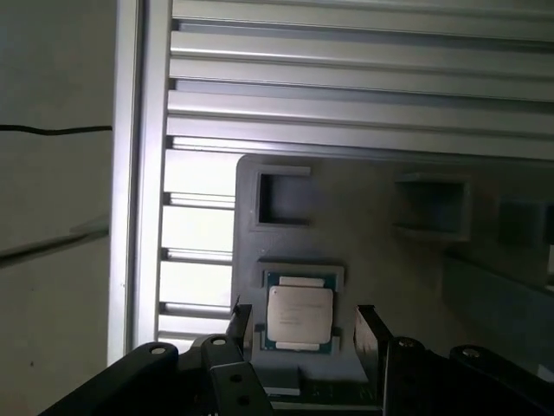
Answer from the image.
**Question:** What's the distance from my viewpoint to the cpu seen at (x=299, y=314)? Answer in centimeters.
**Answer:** 22.3

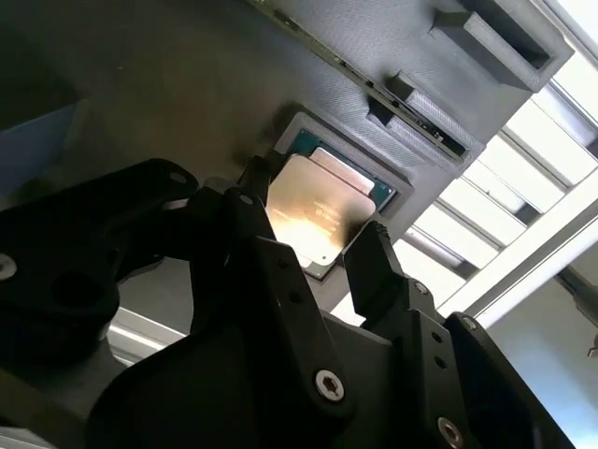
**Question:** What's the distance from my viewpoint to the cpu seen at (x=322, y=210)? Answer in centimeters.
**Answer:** 15.0

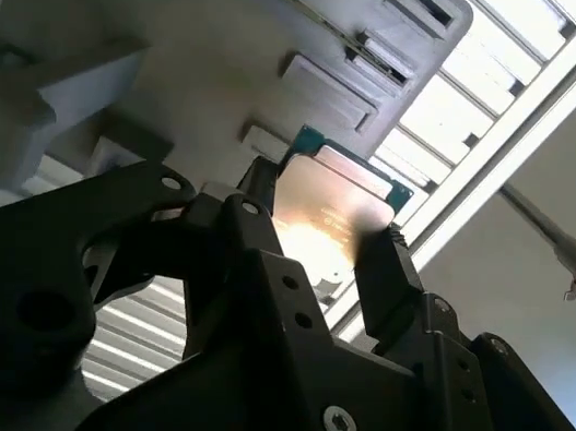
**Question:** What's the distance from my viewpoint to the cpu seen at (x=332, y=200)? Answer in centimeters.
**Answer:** 13.7

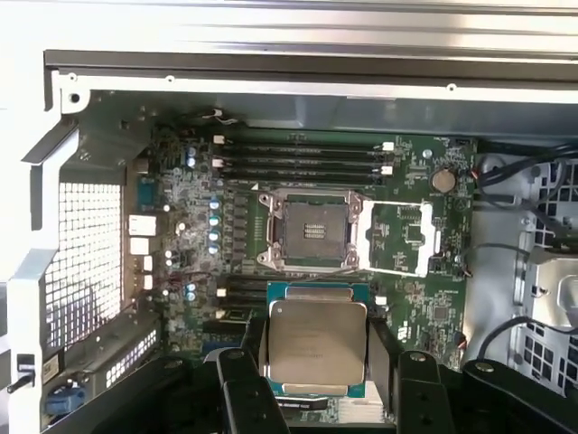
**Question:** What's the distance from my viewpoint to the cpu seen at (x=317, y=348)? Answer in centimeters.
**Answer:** 15.8

